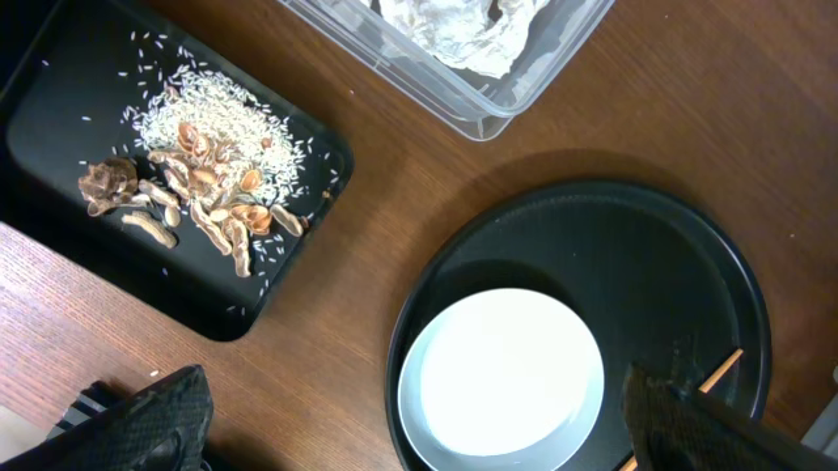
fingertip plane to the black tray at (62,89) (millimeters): 273
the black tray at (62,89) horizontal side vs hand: left
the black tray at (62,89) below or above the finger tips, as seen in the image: above
